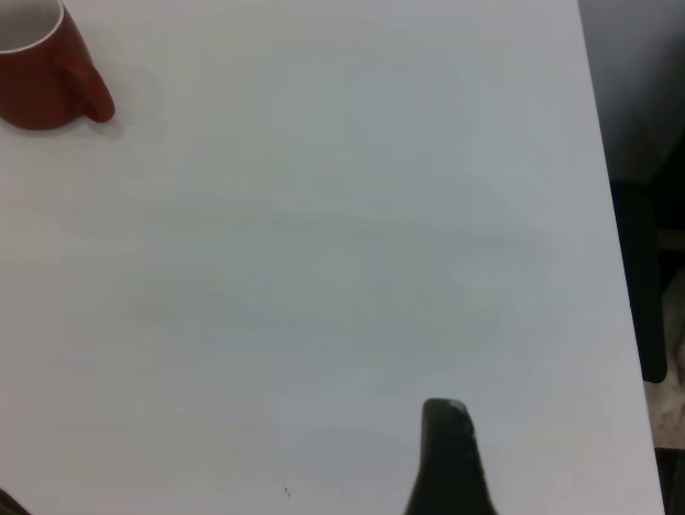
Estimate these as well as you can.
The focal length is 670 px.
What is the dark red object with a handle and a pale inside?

It is a mug.

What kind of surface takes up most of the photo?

A plain white tabletop.

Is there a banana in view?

No, there is no banana in view.

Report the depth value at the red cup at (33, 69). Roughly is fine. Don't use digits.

Fifty centimetres.

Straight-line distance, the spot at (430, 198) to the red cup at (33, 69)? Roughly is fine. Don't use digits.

Thirty-two centimetres.

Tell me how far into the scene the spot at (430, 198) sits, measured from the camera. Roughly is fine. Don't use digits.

Fifty-five centimetres.

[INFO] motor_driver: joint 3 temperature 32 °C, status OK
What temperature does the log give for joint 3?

32 °C

